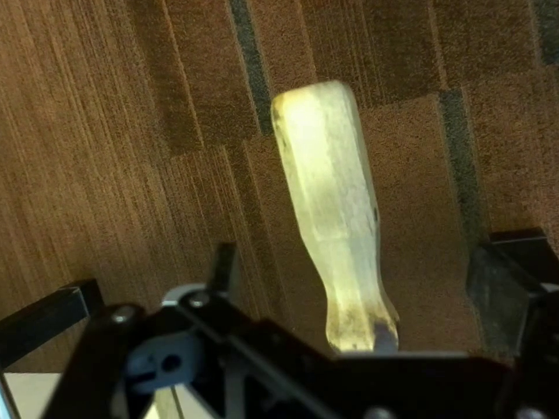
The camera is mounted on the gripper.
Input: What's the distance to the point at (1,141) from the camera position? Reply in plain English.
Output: The estimated depth of the point at (1,141) from the camera is 4.7 feet.
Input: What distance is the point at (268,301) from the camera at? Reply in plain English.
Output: The depth of the point at (268,301) is 4.0 feet.
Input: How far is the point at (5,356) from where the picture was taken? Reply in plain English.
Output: Relative to the camera, the point at (5,356) sits at a depth of 3.8 feet.
